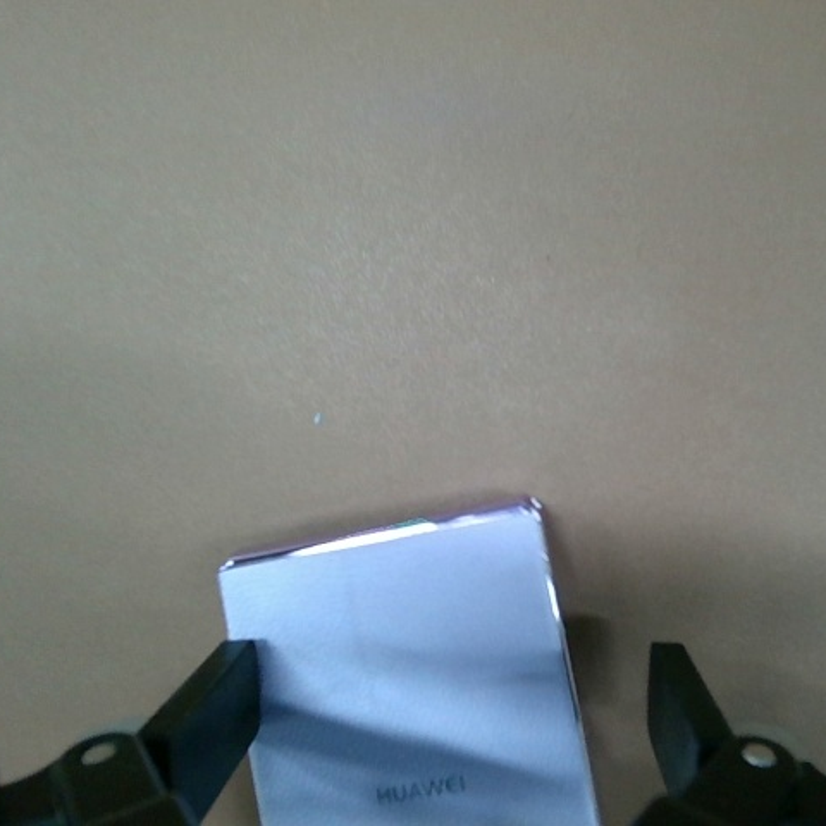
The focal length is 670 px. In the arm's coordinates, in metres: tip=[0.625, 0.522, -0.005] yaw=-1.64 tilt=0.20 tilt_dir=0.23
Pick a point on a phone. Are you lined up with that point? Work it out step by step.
Phone: at (406, 663)
Spot straight below the gripper: (461, 658)
Gap right in the picture ≈ -0.009 m
Gap up in the picture ≈ 0.003 m
Picture right, in the arm's axes = (cos(yaw), sin(yaw)) = (cos(-1.64), sin(-1.64)) = (-0.069, -0.998)
Picture up, in the arm's axes = (-sin(yaw), cos(yaw)) = (0.998, -0.069)
Move = gap right × picture right + gap up × picture up = -0.009 × (-0.069, -0.998) + 0.003 × (0.998, -0.069) = (0.004, 0.009) m
Target = tip + move = (0.625, 0.522) + (0.004, 0.009) = (0.629, 0.531) m
Length of the move = √(0.004² + 0.009²) = 0.010 m
Lined up (within 0.02 m)? 0.010 < 0.02, so yes
